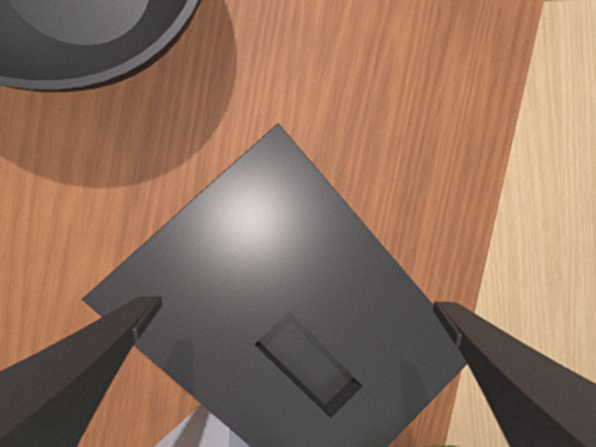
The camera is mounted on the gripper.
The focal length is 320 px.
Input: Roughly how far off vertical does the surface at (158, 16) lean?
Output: 52°.
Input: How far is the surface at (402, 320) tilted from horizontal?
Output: 0°.
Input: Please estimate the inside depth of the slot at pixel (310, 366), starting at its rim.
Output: 1.1 cm.
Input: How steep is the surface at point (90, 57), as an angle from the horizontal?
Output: 37°.
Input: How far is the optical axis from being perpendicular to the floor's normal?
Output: 79°.
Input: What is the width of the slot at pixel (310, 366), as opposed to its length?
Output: 2.4 cm.
